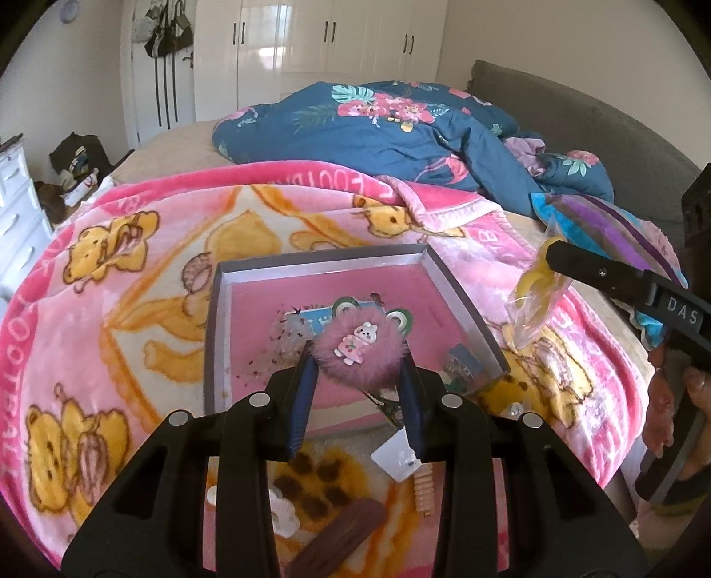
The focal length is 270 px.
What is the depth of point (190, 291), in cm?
32.4
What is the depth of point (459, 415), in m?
0.069
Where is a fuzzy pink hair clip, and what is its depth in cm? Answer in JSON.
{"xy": [361, 348], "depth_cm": 10.1}
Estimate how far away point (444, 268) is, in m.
0.369
